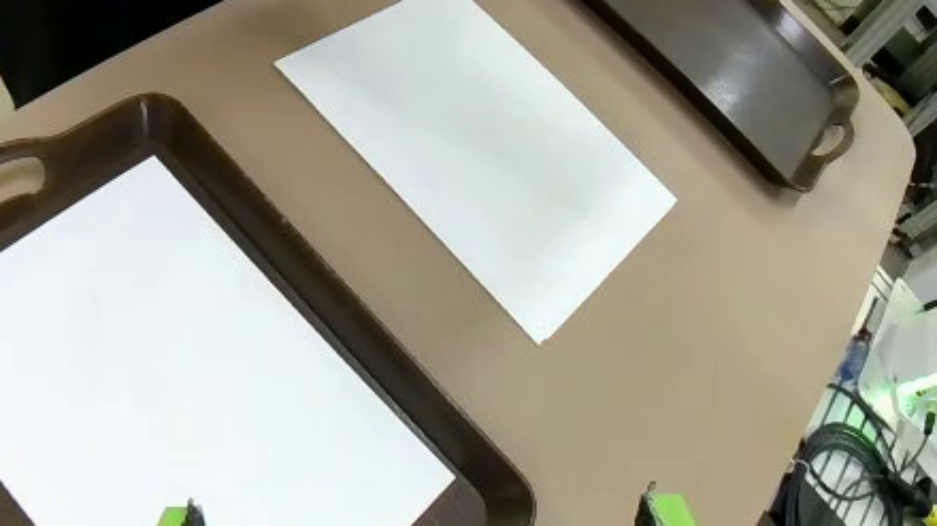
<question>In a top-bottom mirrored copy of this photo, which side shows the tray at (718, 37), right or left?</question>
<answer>right</answer>
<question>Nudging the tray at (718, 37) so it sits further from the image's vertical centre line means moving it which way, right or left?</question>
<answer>right</answer>
